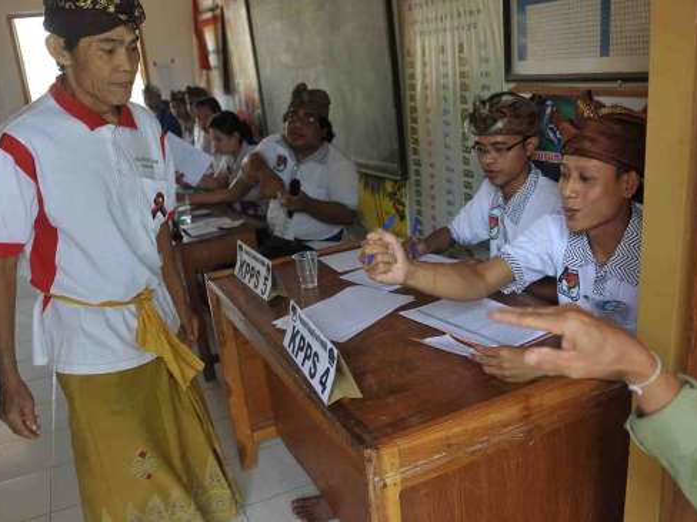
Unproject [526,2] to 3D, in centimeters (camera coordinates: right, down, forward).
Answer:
(61, -89, 216)

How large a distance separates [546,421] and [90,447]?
43.3 inches

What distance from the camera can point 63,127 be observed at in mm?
1447

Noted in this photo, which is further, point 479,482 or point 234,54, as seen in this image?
point 234,54

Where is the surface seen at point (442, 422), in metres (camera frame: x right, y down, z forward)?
(0.15, 0.27, 1.04)

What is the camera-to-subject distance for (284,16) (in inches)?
177

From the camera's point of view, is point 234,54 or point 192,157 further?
point 234,54

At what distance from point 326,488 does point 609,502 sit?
93cm

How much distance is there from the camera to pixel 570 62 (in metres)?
1.99

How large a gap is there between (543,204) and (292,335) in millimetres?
965

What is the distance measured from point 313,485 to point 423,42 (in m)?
1.94

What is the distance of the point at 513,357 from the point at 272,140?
250cm

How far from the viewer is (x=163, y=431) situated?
1.72 meters

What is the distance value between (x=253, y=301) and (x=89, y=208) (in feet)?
1.64

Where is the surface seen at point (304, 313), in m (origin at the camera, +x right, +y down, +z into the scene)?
(-0.11, 0.13, 1.63)

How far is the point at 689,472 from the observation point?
816mm

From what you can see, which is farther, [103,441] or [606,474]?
[103,441]

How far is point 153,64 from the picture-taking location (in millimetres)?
7706

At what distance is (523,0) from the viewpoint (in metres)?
2.17

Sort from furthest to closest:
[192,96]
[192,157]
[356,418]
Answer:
[192,96] → [192,157] → [356,418]

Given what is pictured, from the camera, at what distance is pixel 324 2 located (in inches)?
149

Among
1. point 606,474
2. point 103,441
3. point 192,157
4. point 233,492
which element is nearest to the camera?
point 606,474

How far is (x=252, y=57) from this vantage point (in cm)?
546
